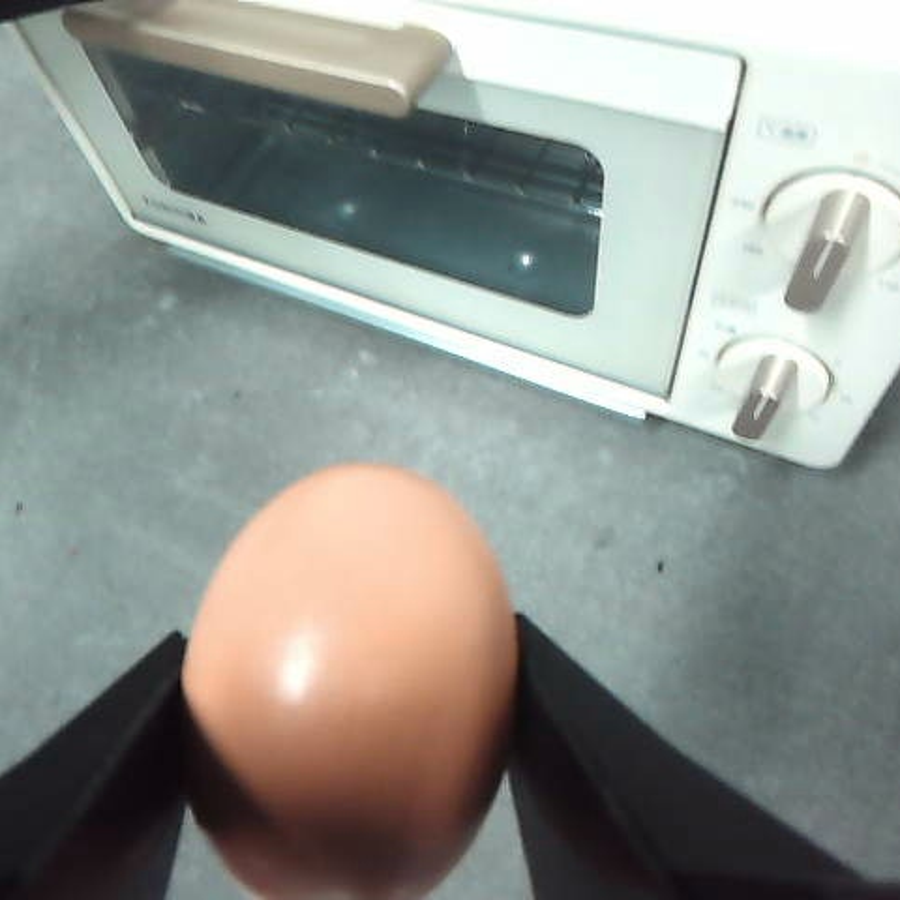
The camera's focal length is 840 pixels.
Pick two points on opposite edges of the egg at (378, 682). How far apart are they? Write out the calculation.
Real size ~ 3.9 cm
Endpoints: (182, 682), (514, 682)
Size in pixels = 514 - 182 = 332 px
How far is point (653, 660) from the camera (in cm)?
33.1
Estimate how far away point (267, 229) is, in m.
0.399
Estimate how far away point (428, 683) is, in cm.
8.9
